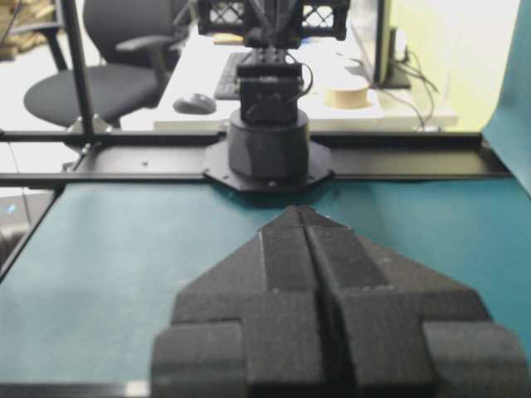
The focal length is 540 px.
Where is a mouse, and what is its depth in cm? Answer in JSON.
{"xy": [197, 103], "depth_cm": 98.5}
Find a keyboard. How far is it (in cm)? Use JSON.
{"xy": [226, 76], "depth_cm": 115.6}
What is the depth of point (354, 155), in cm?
74.7
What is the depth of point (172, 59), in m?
2.052
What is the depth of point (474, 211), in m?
0.610
